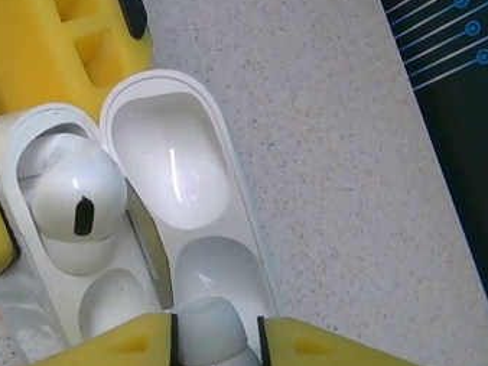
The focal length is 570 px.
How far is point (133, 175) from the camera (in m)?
0.095
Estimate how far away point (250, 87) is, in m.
0.530
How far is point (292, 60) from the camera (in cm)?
58.2
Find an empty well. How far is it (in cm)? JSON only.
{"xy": [111, 304], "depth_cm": 9.5}
